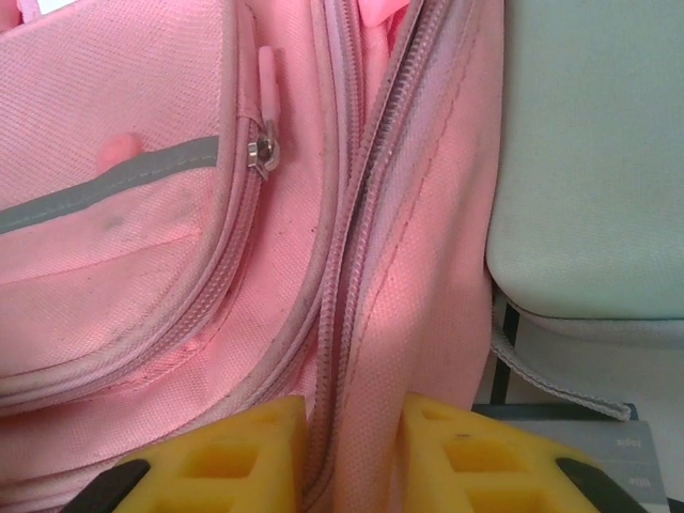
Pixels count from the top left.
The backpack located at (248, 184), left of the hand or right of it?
Left.
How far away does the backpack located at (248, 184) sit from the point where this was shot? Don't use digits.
Eleven centimetres.
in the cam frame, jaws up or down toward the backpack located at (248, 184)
Up.
